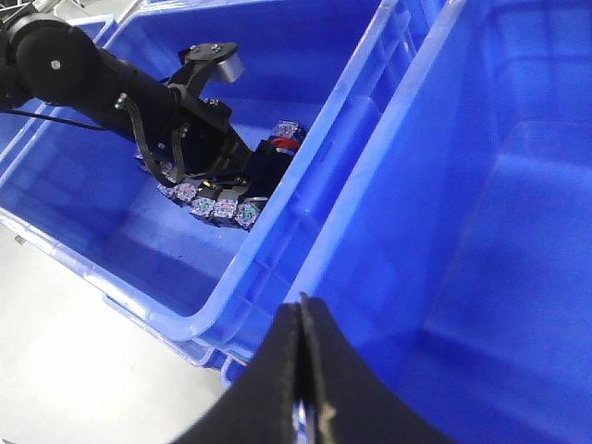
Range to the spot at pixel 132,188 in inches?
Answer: Maybe 26.5 inches.
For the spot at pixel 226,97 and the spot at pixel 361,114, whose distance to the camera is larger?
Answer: Probably the spot at pixel 226,97.
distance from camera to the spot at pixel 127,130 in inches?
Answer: It's about 14.5 inches away.
